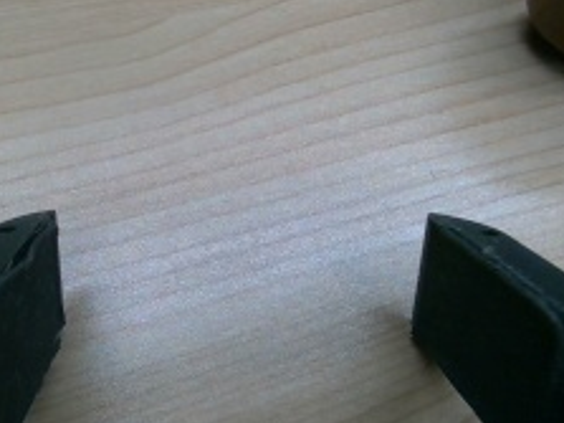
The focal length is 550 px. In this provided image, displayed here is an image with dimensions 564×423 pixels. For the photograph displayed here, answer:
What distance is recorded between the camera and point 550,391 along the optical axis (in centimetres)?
6.6

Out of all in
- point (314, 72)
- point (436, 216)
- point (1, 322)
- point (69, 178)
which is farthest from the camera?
point (314, 72)

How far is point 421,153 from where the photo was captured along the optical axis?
134 millimetres

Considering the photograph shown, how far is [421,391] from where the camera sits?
105 mm

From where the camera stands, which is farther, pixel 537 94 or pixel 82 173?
pixel 537 94

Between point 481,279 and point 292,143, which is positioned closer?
point 481,279

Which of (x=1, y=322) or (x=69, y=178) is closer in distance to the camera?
(x=1, y=322)

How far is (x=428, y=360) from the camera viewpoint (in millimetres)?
109

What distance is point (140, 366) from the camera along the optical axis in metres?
0.099

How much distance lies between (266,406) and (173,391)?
0.056 ft

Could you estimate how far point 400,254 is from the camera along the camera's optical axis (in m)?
0.120

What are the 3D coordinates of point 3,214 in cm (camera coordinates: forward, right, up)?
(11.0, -5.9, -0.1)

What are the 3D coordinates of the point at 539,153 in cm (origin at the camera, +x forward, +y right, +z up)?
(13.9, 5.9, 1.3)

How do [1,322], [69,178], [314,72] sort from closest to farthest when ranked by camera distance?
[1,322]
[69,178]
[314,72]

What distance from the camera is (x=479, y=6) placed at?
0.164 metres

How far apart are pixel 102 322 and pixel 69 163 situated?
39mm

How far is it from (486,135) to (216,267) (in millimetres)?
73

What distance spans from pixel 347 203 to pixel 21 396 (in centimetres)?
7.8

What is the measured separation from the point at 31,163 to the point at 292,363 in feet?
0.234

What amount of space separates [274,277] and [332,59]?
64 mm

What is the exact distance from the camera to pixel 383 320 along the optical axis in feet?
0.365

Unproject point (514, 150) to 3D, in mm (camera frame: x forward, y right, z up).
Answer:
(139, 53, 14)

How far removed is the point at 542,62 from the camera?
155 mm
